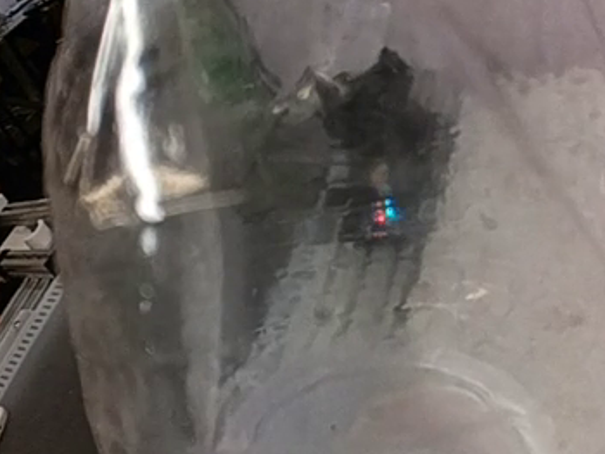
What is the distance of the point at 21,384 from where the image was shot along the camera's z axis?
633 millimetres

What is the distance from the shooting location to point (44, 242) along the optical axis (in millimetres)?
816

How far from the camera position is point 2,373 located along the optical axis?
2.182 ft

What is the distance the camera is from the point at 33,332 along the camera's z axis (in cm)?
69.6

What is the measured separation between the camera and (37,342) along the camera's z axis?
677 millimetres

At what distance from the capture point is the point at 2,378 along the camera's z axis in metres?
0.656

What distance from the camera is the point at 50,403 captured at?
0.587 meters
